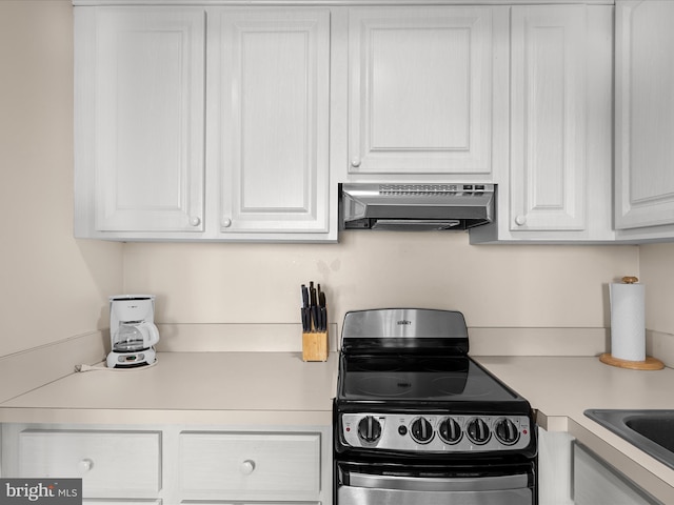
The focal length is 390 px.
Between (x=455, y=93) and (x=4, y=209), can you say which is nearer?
(x=4, y=209)

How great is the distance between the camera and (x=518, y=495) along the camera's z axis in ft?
3.60

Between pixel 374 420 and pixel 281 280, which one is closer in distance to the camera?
pixel 374 420

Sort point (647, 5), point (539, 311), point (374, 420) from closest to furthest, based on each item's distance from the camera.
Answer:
point (374, 420), point (647, 5), point (539, 311)

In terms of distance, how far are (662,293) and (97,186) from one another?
237 cm

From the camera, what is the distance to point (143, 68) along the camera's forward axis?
1541mm

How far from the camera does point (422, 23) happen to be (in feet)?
5.03

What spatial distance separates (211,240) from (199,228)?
7cm

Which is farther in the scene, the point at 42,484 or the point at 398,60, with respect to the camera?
the point at 398,60

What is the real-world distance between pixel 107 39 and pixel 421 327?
1.74 metres

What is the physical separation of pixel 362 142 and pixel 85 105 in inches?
43.3

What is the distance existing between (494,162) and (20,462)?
189 cm

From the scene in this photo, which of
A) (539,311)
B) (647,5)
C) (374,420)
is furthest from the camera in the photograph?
(539,311)

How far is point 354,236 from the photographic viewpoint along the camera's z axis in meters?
1.88

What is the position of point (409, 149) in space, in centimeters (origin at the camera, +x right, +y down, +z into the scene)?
(28, -40, 153)

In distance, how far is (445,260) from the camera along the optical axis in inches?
73.7

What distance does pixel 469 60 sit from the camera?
1.53 m

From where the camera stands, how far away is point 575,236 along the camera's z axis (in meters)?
1.55

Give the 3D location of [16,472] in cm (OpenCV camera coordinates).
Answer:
(-97, 67, 119)

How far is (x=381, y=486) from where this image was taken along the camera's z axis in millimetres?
1098

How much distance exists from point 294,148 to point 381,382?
0.94 metres

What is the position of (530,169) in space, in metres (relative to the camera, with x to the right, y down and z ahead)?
(0.75, -0.32, 1.53)

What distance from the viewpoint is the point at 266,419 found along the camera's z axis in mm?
1160
